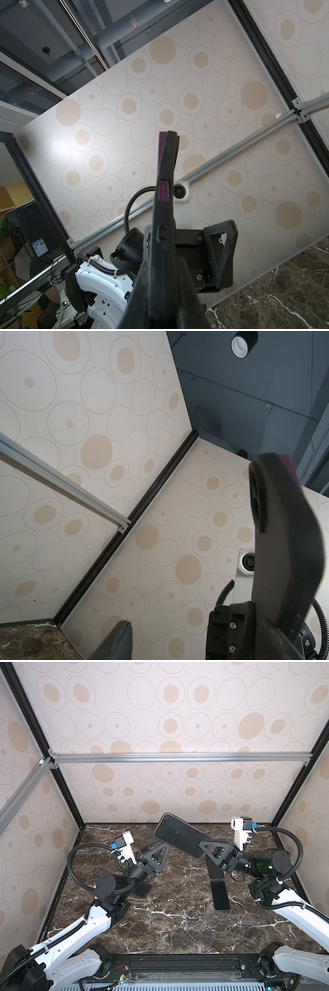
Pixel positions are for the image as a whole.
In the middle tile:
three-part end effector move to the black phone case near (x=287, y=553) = right: 37 millimeters, up: 39 millimeters, forward: 3 millimeters
